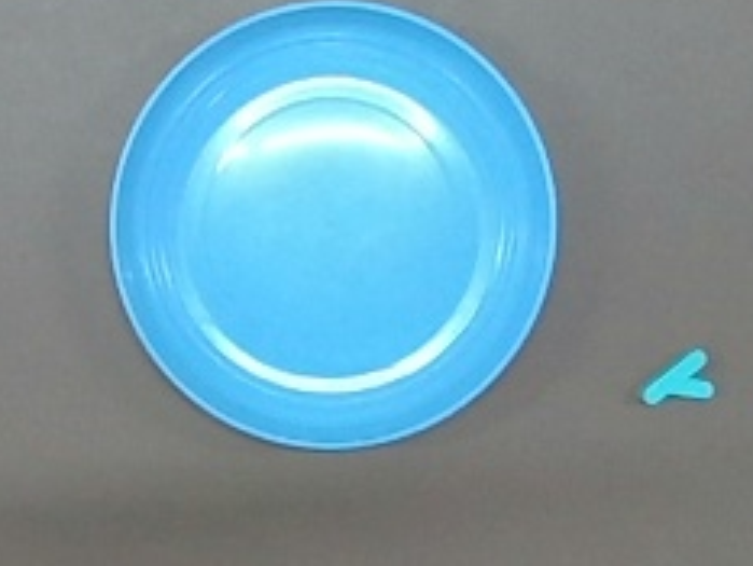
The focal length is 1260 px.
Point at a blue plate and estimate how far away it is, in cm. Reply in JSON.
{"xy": [334, 185], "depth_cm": 57.1}
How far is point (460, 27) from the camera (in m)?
0.57
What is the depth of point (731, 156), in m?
0.57
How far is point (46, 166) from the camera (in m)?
0.58
